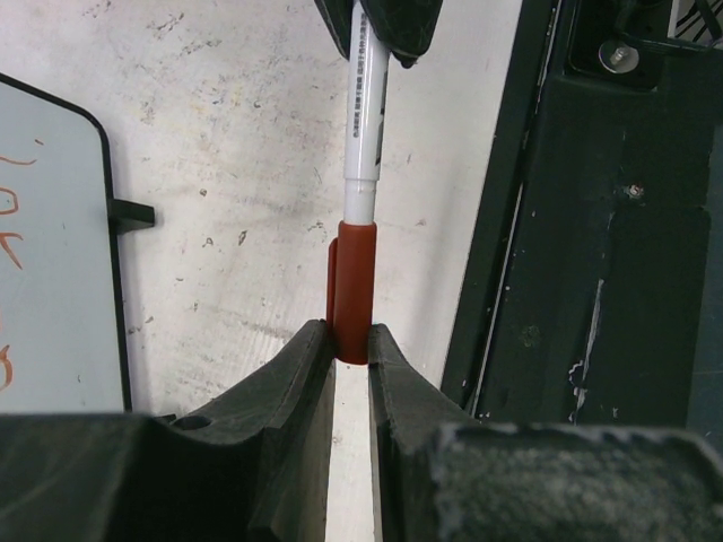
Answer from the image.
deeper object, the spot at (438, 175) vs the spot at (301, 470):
The spot at (438, 175)
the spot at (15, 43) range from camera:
378 millimeters
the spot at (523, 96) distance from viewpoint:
366 millimeters
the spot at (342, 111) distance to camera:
364 millimeters
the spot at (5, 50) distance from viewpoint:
377 millimeters
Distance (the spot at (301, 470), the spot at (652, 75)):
406 millimeters
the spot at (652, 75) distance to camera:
365 millimeters
